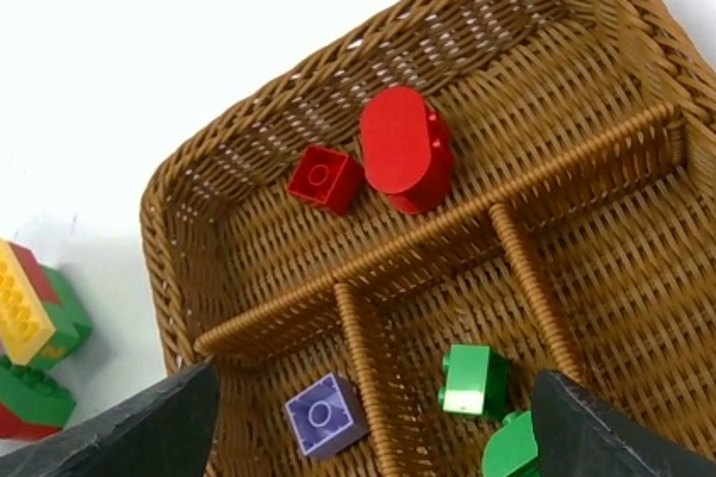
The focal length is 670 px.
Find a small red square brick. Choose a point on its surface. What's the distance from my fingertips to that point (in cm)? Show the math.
Where the fingertips would meet: at (370, 383), depth ≈ 14.9 cm
Small red square brick: at (324, 177), depth ≈ 38.6 cm
Ahead = object depth − fingertip depth = 38.6 − 14.9 = 23.7 cm
Right of the fingertips ≈ -3.5 cm
Down from the fingertips ≈ -9.0 cm
Total distance = √(ahead² + right² + down²) = √(23.7² + (-3.5)² + (-9.0)²) = 25.6 cm
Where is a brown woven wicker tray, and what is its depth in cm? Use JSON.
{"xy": [518, 16], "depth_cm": 36.0}
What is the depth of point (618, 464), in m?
0.092
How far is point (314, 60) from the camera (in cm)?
36.6
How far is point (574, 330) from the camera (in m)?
0.322
